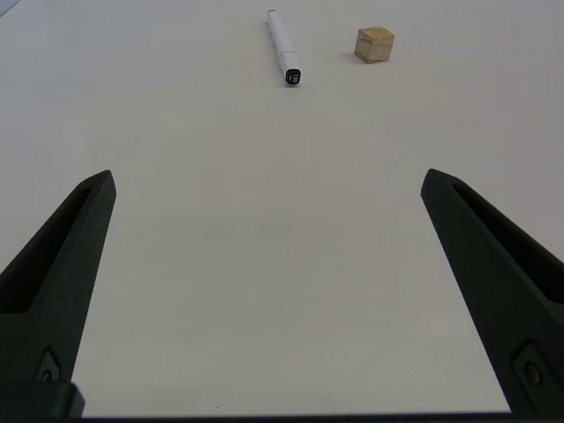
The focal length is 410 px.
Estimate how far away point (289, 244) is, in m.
0.227
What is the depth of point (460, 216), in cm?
9.9
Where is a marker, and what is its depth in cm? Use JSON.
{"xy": [283, 45], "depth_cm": 39.2}
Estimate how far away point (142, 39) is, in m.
0.436
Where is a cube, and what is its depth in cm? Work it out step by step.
Position in the image: (376, 38)
Endpoints: (356, 44), (392, 44)
Apparent size = 392 - 356 = 36 px
Actual size ~ 3.4 cm
Depth = focal length * actual size / apparent size = 410 * 3.4 / 36 = 38.7 cm
